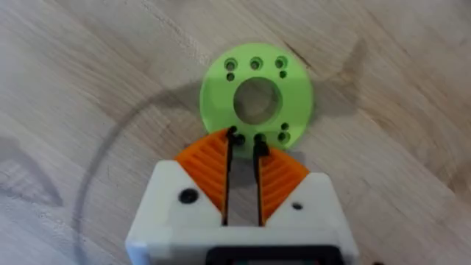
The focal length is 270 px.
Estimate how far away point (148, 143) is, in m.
0.218
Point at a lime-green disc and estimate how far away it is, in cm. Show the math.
Location: (277, 66)
Edges: (200, 110), (311, 86)
Size in pixels = √((311 − 200)² + (110 − 86)²) = 114 px
Actual size ≈ 8.8 cm
Distance from the camera = focal length × actual size ÷ size in pixels = 270 × 8.8 ÷ 114 = 20.8 cm
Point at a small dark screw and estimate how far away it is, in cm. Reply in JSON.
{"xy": [188, 195], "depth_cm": 12.2}
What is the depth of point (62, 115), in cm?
21.0
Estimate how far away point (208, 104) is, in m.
0.206
